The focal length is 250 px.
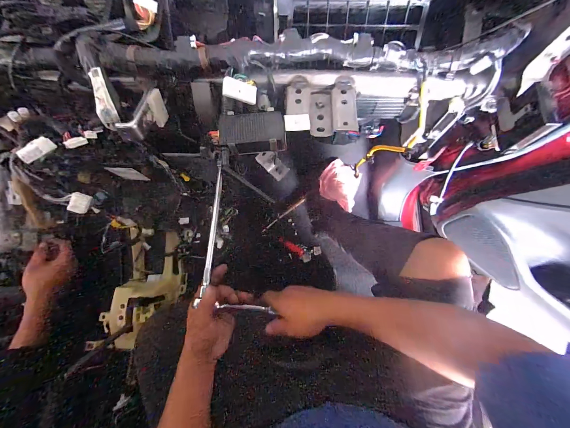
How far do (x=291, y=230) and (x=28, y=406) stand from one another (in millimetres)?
712

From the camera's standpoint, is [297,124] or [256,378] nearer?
[297,124]

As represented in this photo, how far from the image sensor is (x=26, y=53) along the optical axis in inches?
13.26

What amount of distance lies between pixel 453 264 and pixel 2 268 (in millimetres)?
979

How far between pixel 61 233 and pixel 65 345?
23.6 cm

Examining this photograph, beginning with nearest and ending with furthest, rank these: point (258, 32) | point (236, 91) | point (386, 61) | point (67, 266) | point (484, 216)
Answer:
point (236, 91) → point (386, 61) → point (258, 32) → point (67, 266) → point (484, 216)

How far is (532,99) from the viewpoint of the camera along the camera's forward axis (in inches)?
13.08

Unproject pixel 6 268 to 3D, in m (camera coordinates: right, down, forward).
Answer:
(-0.674, 0.131, 0.608)

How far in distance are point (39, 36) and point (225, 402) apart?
1.928 ft

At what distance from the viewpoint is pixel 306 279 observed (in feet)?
2.745

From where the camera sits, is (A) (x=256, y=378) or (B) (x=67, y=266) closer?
(A) (x=256, y=378)

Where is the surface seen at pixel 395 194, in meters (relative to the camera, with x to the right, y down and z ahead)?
(0.375, -0.066, 0.850)

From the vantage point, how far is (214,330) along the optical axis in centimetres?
41.6

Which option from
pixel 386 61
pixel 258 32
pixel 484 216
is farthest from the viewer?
pixel 484 216

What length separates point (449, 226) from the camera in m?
0.769

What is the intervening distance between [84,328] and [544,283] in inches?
44.93

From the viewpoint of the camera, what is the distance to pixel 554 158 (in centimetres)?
46.7

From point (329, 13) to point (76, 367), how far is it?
782 mm

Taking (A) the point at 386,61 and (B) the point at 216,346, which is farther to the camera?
(B) the point at 216,346

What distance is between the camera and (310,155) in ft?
2.940

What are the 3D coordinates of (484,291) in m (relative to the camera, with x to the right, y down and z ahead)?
(0.738, 0.286, 0.929)

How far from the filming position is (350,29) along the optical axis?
0.406m

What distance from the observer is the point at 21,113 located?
0.351 metres
